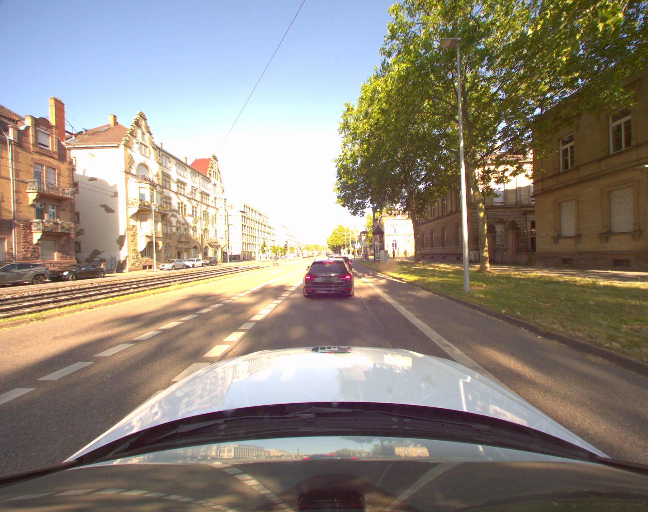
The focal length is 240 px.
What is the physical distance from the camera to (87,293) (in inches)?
486

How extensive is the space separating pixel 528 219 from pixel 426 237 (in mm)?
13158

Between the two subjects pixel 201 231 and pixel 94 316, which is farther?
pixel 201 231

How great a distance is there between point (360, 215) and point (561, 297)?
20652 millimetres

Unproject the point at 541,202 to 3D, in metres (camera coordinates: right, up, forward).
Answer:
(14.03, 3.37, 15.95)

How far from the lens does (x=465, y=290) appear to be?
8.35 metres

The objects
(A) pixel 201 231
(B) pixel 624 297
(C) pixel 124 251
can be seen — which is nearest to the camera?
(B) pixel 624 297

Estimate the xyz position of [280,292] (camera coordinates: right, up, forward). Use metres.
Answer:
(-2.06, -1.58, 10.30)

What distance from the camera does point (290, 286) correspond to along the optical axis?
1205 centimetres

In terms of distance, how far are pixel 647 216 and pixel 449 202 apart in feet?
61.2

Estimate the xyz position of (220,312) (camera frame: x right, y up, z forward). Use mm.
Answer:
(-3013, -1585, 6733)

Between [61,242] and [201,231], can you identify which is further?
[201,231]

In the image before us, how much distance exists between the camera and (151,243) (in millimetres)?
35051

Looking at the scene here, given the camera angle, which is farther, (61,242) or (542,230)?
(61,242)

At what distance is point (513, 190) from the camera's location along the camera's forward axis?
77.9 ft

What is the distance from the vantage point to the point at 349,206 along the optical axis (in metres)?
26.0

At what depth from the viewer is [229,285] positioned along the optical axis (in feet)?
41.3

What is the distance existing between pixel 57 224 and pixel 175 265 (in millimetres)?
12520

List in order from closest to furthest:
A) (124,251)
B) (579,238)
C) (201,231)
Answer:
1. (579,238)
2. (124,251)
3. (201,231)

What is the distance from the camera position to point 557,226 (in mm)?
14918

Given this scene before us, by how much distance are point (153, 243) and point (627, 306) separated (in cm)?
3921

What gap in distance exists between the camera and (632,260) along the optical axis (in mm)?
11206

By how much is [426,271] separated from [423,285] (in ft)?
22.3
